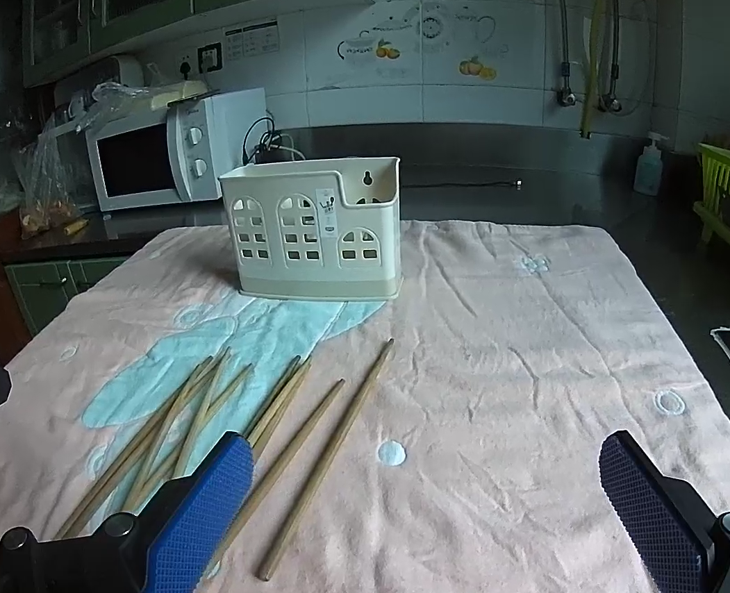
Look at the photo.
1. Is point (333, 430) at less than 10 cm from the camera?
no
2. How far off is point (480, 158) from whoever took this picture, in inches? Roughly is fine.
43 in
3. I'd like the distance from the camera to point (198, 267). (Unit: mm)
589 mm
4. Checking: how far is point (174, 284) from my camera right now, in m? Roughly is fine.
0.55 m
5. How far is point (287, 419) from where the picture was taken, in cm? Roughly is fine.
32 cm
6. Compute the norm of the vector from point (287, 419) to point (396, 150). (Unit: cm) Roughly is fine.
97 cm
